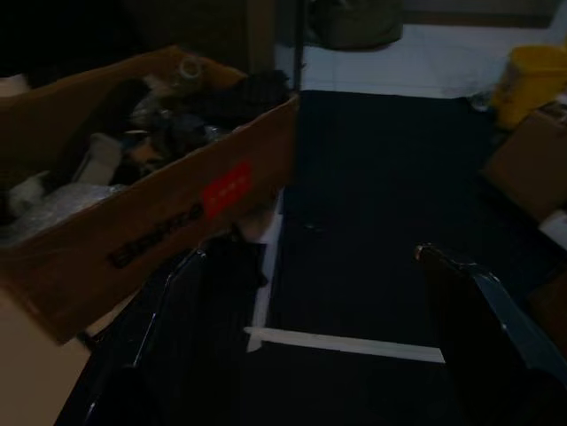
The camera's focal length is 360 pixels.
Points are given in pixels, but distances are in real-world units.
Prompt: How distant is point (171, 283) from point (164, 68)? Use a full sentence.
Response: distance from point (164, 68) to point (171, 283) is roughly 74.2cm

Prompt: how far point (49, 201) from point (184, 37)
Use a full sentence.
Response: The direct distance between point (49, 201) and point (184, 37) works out to 50.6cm.

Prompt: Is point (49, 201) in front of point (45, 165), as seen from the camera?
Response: yes

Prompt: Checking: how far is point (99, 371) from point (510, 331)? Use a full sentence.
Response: The segment joining point (99, 371) and point (510, 331) has a length of 7.6cm.

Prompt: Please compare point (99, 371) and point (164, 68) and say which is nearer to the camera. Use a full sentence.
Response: In the comparison between point (99, 371) and point (164, 68), the closer to the camera is point (99, 371).

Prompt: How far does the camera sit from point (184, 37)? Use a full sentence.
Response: The distance from the camera to point (184, 37) comes out to 82.6cm.

